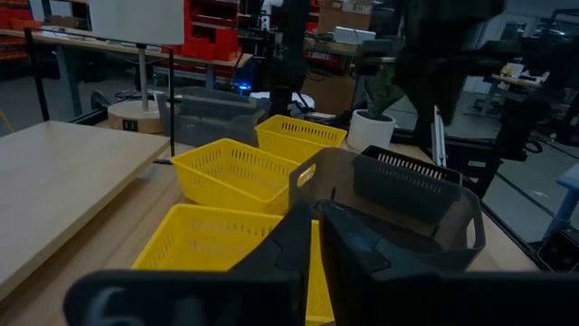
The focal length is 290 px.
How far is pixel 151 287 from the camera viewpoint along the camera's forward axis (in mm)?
34

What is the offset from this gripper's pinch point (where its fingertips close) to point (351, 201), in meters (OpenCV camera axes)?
(0.080, 0.035, 0.336)

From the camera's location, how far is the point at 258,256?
6.5 centimetres

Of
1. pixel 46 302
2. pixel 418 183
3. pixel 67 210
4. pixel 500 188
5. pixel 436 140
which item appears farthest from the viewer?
pixel 500 188

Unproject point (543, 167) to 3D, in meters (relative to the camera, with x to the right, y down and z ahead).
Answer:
(2.589, 0.023, 2.984)

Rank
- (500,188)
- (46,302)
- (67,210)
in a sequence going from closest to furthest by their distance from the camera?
1. (46,302)
2. (67,210)
3. (500,188)

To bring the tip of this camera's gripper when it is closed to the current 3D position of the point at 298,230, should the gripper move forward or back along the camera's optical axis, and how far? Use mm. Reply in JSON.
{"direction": "back", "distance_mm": 31}

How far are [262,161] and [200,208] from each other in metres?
0.169

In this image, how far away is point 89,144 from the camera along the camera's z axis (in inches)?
16.48

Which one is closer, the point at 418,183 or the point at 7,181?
the point at 7,181

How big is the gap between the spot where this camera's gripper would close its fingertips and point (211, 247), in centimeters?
21.8

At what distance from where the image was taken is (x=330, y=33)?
6.549 ft

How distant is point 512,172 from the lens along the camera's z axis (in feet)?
9.035

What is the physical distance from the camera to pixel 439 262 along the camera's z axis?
0.272 metres

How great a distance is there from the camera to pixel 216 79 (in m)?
2.086

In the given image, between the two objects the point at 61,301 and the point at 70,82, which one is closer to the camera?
the point at 61,301

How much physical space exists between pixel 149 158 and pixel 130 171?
1.87 inches

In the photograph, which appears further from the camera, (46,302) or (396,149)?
(396,149)

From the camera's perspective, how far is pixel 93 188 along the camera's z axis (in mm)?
322

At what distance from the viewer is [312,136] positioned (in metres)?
0.644

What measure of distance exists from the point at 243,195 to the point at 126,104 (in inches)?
18.28

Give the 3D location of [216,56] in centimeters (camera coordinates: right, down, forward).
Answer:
(-51.7, -74.8, 200.3)

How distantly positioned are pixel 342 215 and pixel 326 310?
8.39 inches

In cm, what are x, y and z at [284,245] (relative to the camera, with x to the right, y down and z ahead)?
(-0.2, 1.9, 7.0)

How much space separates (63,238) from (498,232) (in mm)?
548

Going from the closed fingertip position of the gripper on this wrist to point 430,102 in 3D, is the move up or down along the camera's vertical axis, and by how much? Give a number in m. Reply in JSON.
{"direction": "up", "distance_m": 0.098}

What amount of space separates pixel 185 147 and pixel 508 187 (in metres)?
2.789
